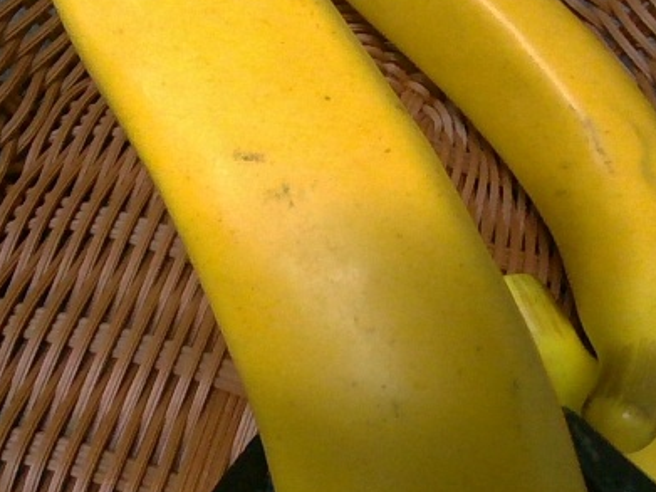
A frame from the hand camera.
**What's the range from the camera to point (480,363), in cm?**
7.1 cm

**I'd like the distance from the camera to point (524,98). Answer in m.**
0.184 m

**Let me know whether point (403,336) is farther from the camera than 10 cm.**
No

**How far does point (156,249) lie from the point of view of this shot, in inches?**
7.0 in

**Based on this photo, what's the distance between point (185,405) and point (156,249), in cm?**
4.2 cm

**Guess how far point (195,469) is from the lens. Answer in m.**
0.158 m

